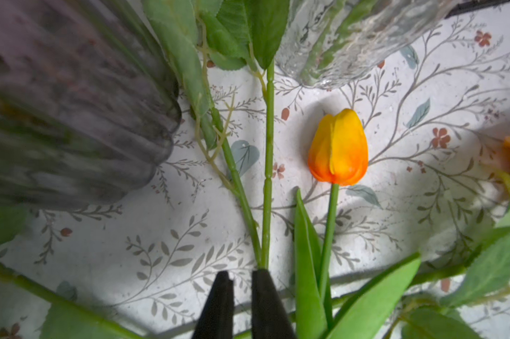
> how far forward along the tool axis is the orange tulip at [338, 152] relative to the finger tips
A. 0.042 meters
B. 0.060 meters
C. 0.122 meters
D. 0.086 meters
B. 0.060 meters
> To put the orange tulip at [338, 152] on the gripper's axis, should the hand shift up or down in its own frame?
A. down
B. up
B. up
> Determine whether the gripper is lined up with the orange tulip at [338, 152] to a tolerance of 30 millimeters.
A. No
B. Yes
A. No
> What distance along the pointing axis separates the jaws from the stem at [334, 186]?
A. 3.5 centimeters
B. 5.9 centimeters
B. 5.9 centimeters
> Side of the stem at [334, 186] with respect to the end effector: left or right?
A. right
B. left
A. right
